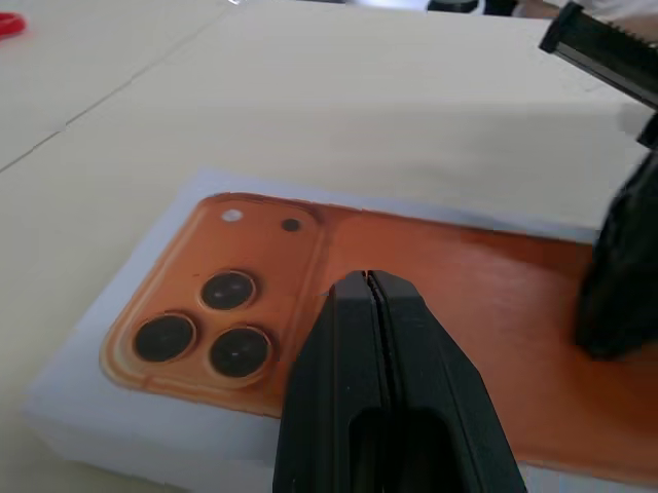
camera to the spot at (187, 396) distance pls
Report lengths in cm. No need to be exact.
Around 9 centimetres.
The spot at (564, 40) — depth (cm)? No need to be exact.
13 centimetres.
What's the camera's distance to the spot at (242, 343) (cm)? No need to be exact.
The depth is 10 centimetres.
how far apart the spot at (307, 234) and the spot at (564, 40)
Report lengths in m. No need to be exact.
Somewhere around 0.11 metres.
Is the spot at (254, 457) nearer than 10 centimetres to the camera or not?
Yes
